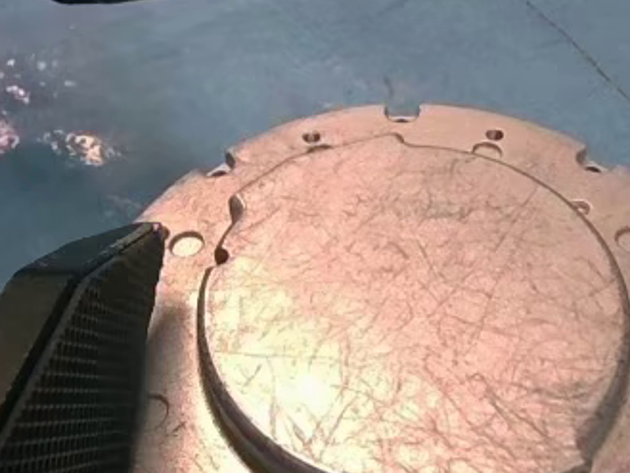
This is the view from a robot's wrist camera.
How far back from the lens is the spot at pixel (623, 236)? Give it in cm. 10.8 cm.
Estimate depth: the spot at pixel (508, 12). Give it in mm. I'd estimate 225 mm.
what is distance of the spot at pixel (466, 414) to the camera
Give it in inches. About 3.4 in.
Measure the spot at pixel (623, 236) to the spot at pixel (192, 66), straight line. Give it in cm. 14.6 cm
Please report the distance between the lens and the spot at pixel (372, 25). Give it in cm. The depth is 22.5 cm.
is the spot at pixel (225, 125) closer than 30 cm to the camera yes
